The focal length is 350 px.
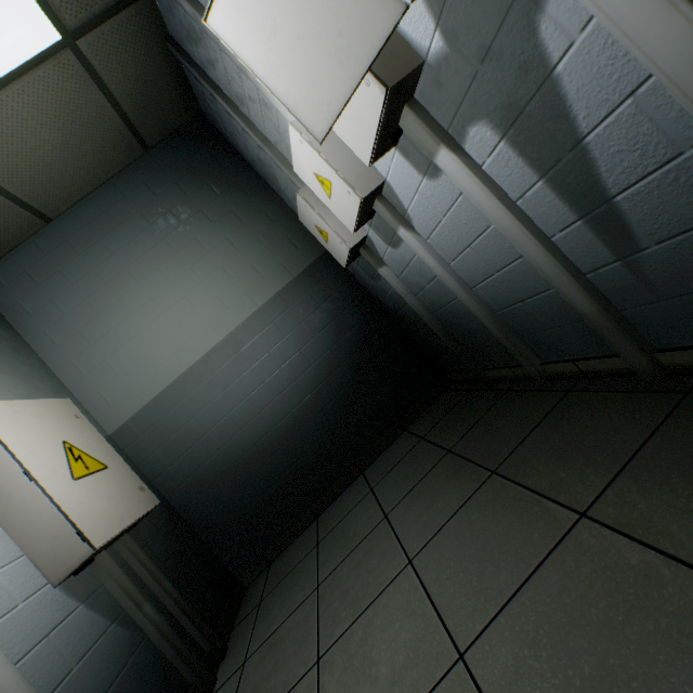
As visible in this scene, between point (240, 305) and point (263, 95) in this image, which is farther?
point (240, 305)

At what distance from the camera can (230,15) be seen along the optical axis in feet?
3.23

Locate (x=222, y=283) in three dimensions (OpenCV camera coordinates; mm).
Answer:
(-1064, -543, 2973)

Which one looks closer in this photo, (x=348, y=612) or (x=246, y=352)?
(x=348, y=612)

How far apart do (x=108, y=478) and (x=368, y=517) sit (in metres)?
1.52

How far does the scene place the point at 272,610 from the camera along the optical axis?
2008 millimetres

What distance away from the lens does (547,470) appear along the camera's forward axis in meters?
1.23

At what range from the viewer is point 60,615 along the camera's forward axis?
1.48 m

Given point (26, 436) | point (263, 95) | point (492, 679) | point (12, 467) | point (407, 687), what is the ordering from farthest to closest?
point (263, 95)
point (26, 436)
point (12, 467)
point (407, 687)
point (492, 679)

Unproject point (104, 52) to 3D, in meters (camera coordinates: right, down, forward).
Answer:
(-1.56, -1.90, 2.24)

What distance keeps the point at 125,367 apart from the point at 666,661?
3264 millimetres

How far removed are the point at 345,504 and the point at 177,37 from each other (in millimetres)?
3475

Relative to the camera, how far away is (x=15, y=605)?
138 cm

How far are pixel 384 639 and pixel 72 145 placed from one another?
3534 mm

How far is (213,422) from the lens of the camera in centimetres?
283

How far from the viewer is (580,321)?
1.32m

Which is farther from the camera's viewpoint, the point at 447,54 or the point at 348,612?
the point at 348,612

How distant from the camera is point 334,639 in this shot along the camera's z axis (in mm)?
1359

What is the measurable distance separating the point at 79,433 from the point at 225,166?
2.42 meters

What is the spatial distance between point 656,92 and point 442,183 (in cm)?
73

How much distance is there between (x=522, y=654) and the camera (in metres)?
0.80

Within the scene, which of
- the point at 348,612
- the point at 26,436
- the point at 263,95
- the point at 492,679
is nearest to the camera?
the point at 492,679

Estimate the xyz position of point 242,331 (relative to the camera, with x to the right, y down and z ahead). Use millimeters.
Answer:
(-886, -124, 2938)
